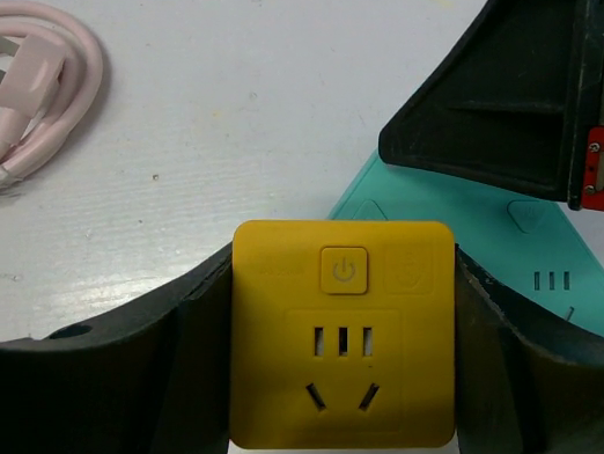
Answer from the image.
Can the hand, opened 1 inch, get around the yellow cube socket located at (343,314)?
Answer:
nope
